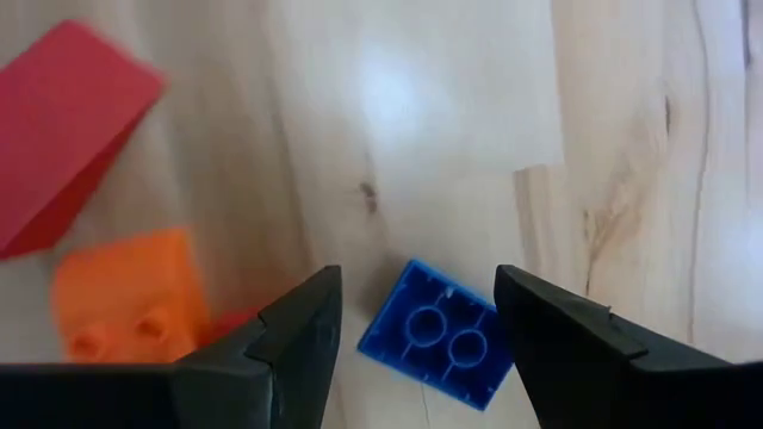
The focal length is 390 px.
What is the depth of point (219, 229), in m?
0.123
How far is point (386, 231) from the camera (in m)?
0.132
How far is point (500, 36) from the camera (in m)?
0.129
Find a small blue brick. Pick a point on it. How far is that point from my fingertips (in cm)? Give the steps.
Where the fingertips would meet: at (425, 282), depth ≈ 10.9 cm
Small blue brick: at (435, 337), depth ≈ 11.7 cm
Forward = object depth − fingertip depth = 11.7 − 10.9 = 0.8 cm
Right of the fingertips ≈ 0.4 cm
Down from the fingertips ≈ 1.8 cm
Straight-line distance = √(forward² + right² + down²) = √(0.8² + 0.4² + 1.8²) = 2.0 cm
